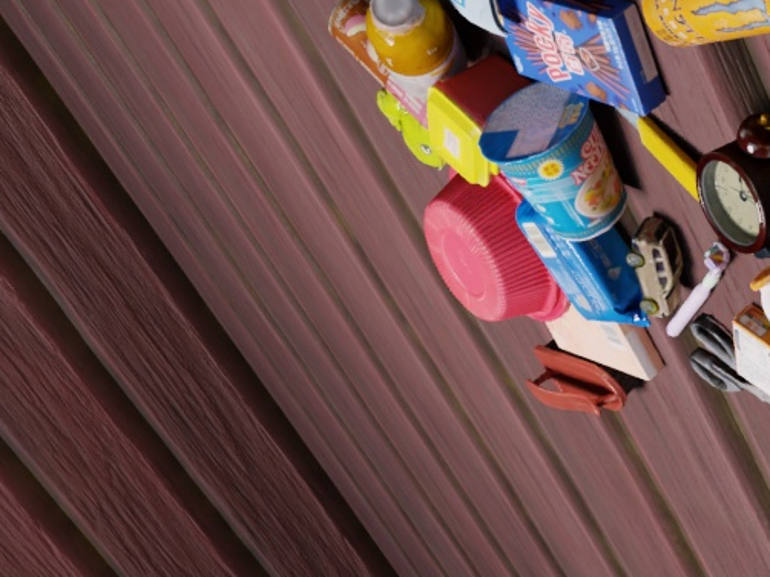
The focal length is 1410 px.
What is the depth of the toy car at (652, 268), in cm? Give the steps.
Edge pixels: (644, 219), (671, 312)
True size across the view ≈ 8.2 cm
Apparent size = √((671 − 644)² + (312 − 219)²) = 97 px
Distance = focal length × true size ÷ apparent size = 1410 × 8.2 ÷ 97 = 119.2 cm
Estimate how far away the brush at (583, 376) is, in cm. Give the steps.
Edge pixels: (534, 353), (627, 394)
True size across the view ≈ 10.7 cm
Apparent size = √((627 − 534)² + (394 − 353)²) = 102 px
Distance = focal length × true size ÷ apparent size = 1410 × 10.7 ÷ 102 = 147.9 cm
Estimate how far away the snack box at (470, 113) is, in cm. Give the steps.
Edge pixels: (496, 55), (455, 172)
True size across the view ≈ 10.6 cm
Apparent size = √((496 − 455)² + (172 − 55)²) = 124 px
Distance = focal length × true size ÷ apparent size = 1410 × 10.6 ÷ 124 = 120.5 cm
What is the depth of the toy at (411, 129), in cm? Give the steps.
Edge pixels: (381, 89), (439, 169)
True size across the view ≈ 9.9 cm
Apparent size = √((439 − 381)² + (169 − 89)²) = 99 px
Distance = focal length × true size ÷ apparent size = 1410 × 9.9 ÷ 99 = 141.0 cm
